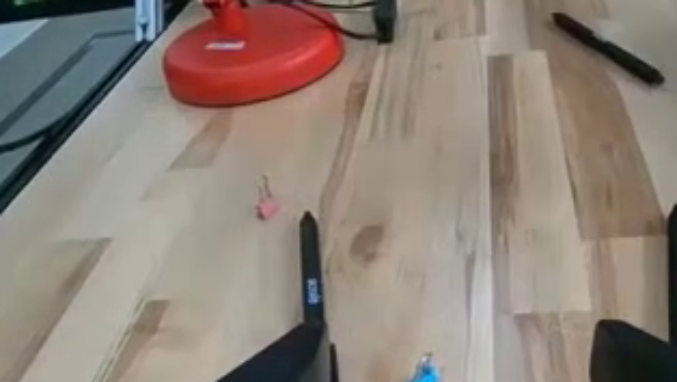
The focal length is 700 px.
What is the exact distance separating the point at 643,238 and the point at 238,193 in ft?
0.789

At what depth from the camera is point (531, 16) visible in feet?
1.912

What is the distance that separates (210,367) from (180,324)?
0.126 ft

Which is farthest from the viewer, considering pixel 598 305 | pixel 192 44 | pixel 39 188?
pixel 192 44

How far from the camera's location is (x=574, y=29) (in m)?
0.538

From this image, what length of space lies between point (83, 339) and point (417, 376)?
17.5 centimetres

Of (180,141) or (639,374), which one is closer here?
(639,374)

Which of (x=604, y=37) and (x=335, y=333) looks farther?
(x=604, y=37)

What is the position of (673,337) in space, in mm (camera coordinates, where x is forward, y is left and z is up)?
(279, -142, -62)

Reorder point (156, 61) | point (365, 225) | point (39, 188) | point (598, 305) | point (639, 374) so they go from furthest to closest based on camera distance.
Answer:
point (156, 61) → point (39, 188) → point (365, 225) → point (598, 305) → point (639, 374)

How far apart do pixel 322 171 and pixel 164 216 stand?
10.0cm

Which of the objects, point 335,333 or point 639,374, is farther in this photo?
point 335,333

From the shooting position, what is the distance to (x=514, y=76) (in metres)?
0.502

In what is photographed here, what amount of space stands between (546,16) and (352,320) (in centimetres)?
36.4

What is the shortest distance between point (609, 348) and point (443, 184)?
1.029 ft

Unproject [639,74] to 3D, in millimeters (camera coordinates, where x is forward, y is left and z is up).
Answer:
(466, -208, 80)

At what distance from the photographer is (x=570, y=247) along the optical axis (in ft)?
1.116

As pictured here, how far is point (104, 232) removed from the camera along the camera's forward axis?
43.5 cm

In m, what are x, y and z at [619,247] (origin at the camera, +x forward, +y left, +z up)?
(0.333, -0.140, -0.028)

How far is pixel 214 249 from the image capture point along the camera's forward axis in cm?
39.8

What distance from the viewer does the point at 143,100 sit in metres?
0.588

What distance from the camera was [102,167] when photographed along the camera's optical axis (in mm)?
506

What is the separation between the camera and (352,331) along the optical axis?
0.323m
